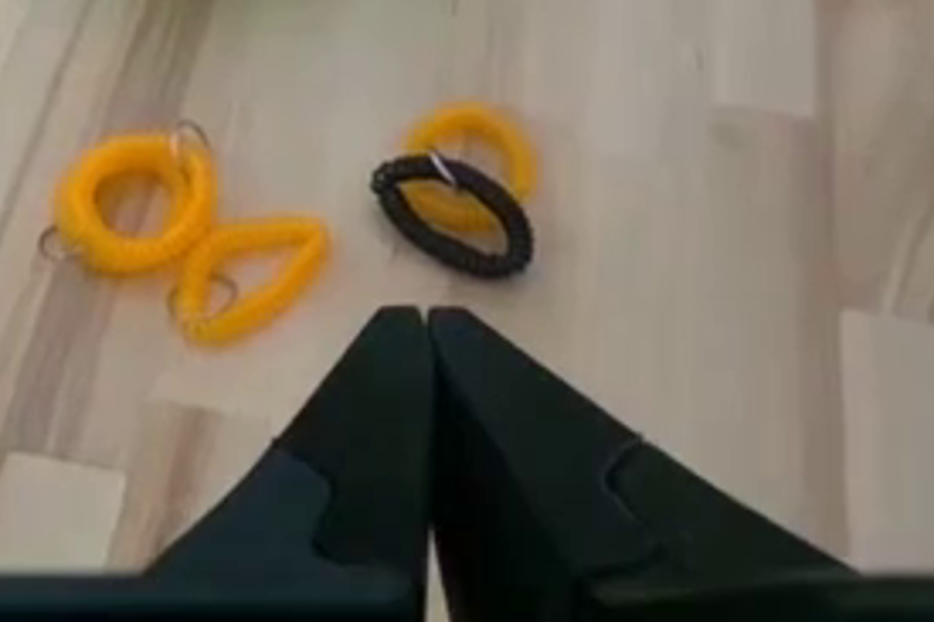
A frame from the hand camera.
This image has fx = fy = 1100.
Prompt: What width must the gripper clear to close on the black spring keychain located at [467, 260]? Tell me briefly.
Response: Probably around 3.4 centimetres.

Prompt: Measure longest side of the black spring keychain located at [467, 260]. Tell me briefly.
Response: It's 6.3 centimetres long.

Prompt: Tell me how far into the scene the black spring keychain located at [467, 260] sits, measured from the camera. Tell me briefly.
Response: It's 38.9 centimetres away.

